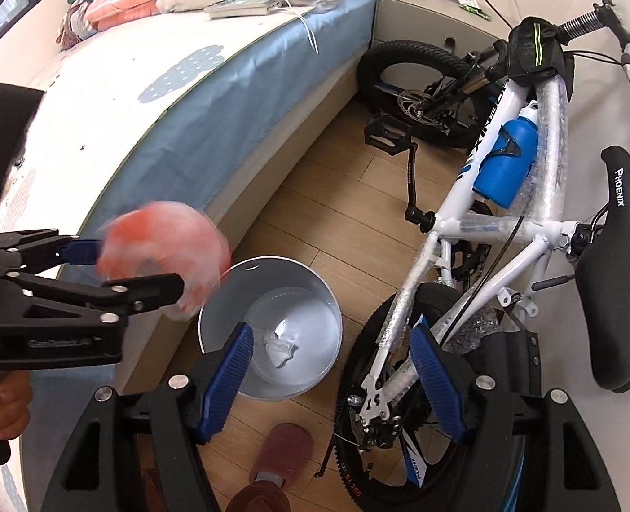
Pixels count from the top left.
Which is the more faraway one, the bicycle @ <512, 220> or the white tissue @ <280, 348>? The white tissue
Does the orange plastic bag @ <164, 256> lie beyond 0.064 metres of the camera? Yep
